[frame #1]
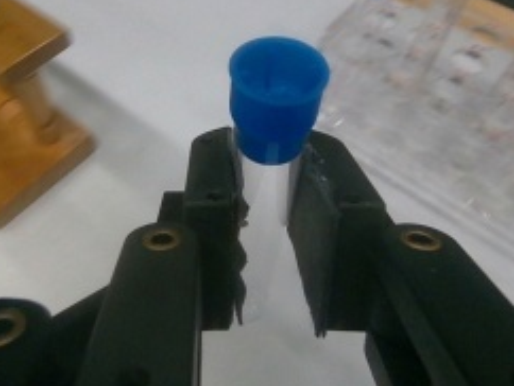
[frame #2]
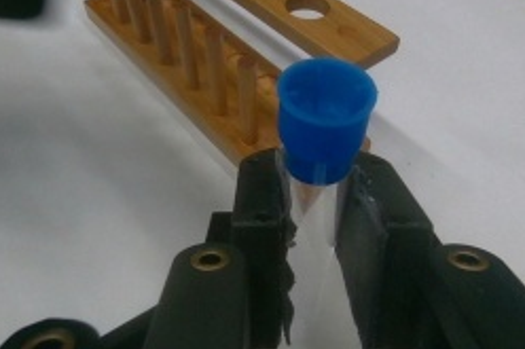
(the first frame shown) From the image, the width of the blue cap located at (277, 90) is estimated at 1.3cm.
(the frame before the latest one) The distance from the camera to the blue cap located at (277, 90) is 6.9cm.
